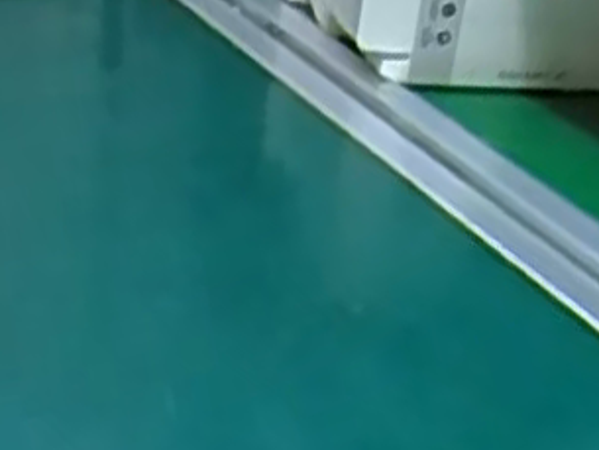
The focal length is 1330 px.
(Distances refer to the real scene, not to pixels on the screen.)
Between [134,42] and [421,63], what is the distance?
149mm

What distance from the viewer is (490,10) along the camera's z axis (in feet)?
1.565

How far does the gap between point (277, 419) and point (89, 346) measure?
91 millimetres

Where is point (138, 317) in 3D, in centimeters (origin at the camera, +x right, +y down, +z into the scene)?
(-7.3, 4.1, 60.9)

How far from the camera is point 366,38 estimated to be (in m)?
0.480

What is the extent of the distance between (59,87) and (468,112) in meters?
0.185

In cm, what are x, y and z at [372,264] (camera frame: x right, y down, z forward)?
(3.0, 1.6, 54.6)

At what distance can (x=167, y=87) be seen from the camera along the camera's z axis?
57.6 centimetres

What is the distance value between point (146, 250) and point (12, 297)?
6.1cm

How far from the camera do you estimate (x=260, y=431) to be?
610mm

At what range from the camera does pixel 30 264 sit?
586 mm

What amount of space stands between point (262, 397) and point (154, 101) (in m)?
0.142

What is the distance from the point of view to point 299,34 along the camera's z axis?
1.764 feet

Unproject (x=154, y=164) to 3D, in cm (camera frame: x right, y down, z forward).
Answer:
(-6.3, -2.7, 58.3)

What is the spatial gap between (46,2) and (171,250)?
4.75 inches

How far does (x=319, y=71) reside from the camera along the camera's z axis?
514 millimetres

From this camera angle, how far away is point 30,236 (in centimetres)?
58.3

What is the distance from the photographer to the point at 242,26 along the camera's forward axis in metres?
0.553
